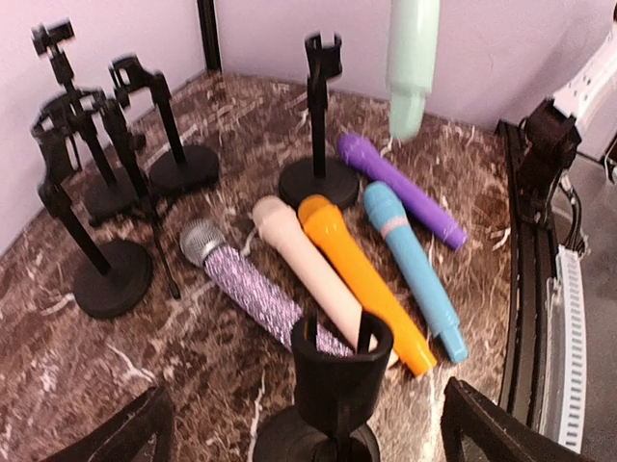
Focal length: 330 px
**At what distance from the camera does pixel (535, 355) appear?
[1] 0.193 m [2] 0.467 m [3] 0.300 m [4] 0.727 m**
3

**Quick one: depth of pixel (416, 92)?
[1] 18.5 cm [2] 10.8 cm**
1

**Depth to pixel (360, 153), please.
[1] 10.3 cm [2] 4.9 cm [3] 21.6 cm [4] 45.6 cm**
4

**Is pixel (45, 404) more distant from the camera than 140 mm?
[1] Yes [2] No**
1

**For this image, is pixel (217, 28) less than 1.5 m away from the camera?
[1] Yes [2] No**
1

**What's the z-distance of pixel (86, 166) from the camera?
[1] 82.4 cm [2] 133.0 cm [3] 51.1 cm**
3

